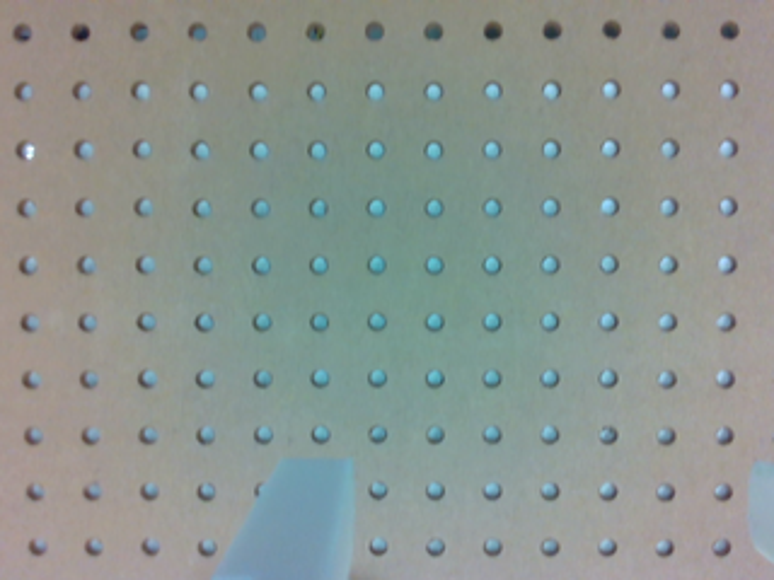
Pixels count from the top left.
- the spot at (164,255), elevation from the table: 0.000 m
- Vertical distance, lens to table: 0.321 m
